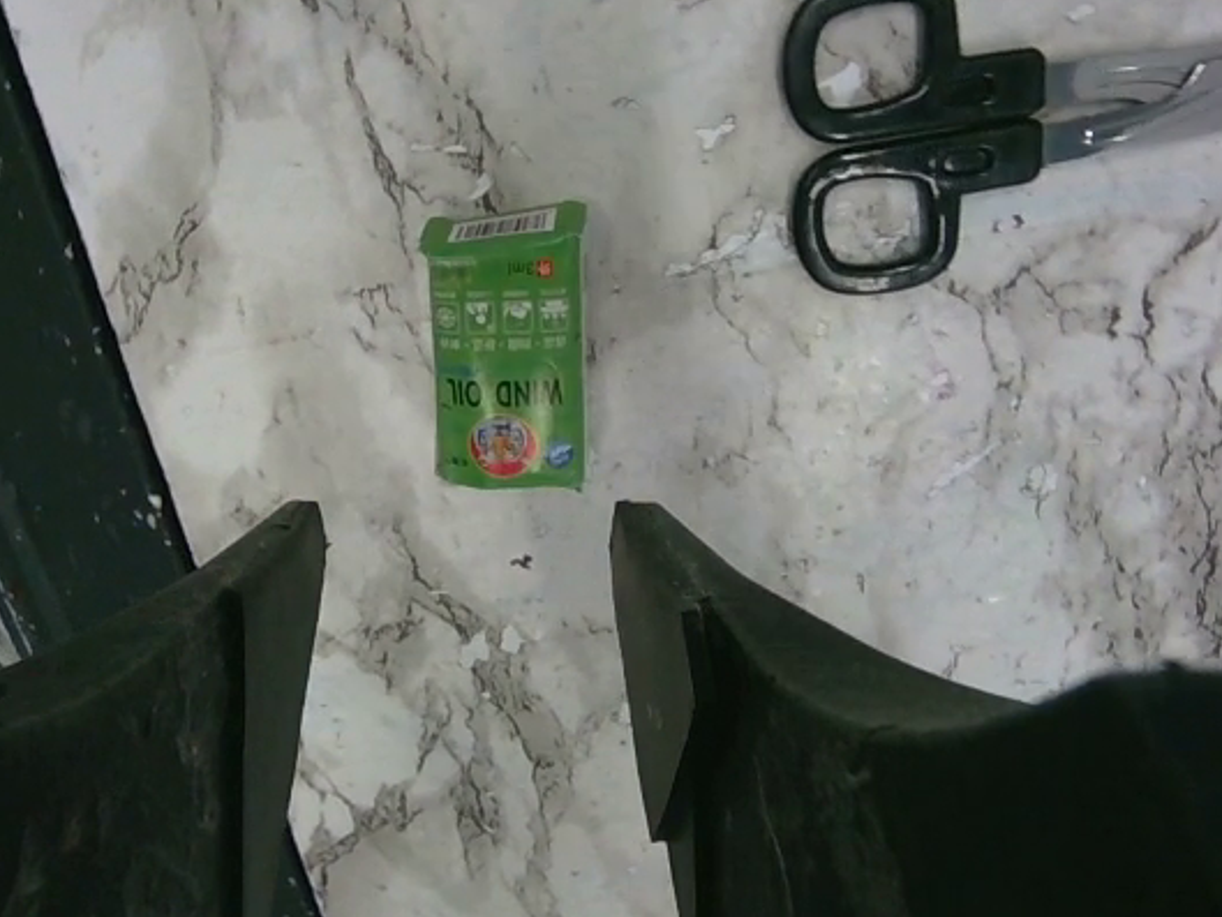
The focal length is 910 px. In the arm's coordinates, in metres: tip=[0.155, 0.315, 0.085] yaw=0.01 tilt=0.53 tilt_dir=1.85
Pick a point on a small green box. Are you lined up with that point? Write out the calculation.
Small green box: at (507, 271)
Going straight down, the gripper lands at: (506, 407)
Gap right in the picture ≈ 0.000 m
Gap up in the picture ≈ 0.030 m
Picture right, in the arm's axes = (cos(yaw), sin(yaw)) = (cos(0.01), sin(0.01)) = (1.000, 0.010)
Picture up, in the arm's axes = (-sin(yaw), cos(yaw)) = (-0.010, 1.000)
Move = gap right · picture right + gap up · picture up = 0.000 · (1.000, 0.010) + 0.030 · (-0.010, 1.000) = (0.000, 0.030) m
Target = tip + move = (0.155, 0.315) + (0.000, 0.030) = (0.155, 0.345) m
Distance to move = √(0.000² + 0.030²) = 0.030 m
Lined up (within 0.02 m)? 0.030 ≥ 0.02, so no
